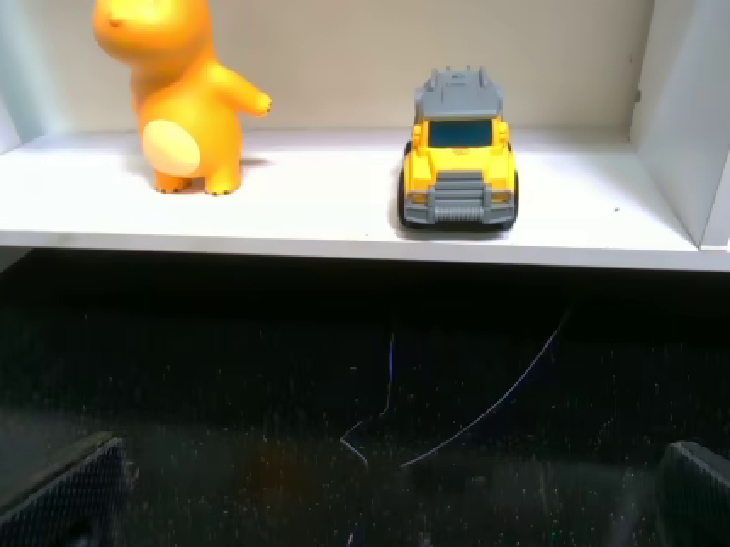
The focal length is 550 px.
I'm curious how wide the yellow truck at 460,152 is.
5.3 centimeters.

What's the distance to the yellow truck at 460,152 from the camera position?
27.2 centimeters.

